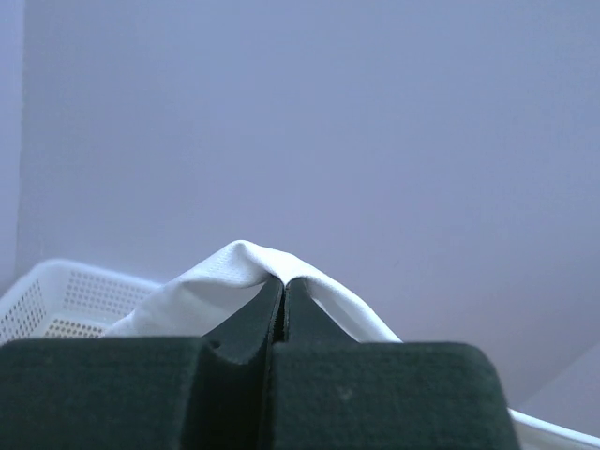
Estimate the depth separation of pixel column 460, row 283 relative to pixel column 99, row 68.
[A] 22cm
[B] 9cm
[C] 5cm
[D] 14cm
A
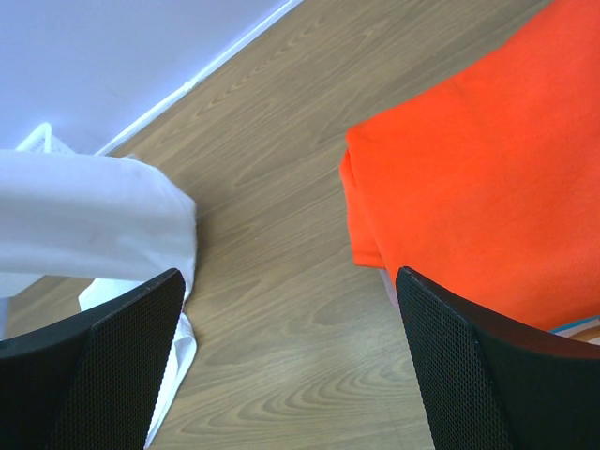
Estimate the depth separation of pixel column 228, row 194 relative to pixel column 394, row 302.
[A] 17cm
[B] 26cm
A
